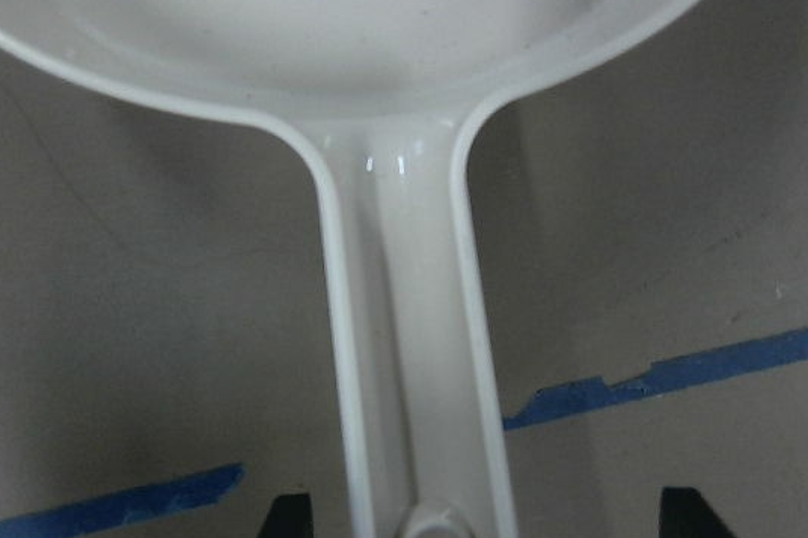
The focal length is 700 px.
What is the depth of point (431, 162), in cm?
14.2
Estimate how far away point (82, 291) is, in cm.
19.9
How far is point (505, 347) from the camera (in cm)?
21.1
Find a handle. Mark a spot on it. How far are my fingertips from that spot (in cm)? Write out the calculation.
Where the fingertips would meet: at (481, 521), depth ≈ 16.0 cm
Handle: at (434, 528), depth ≈ 13.3 cm
Forward = object depth - fingertip depth = 13.3 - 16.0 = -2.7 cm
Right of the fingertips ≈ -1.1 cm
Down from the fingertips ≈ -0.8 cm
Distance = sqrt(forward^2 + right^2 + down^2) = sqrt((-2.7)^2 + (-1.1)^2 + (-0.8)^2) = 3.0 cm
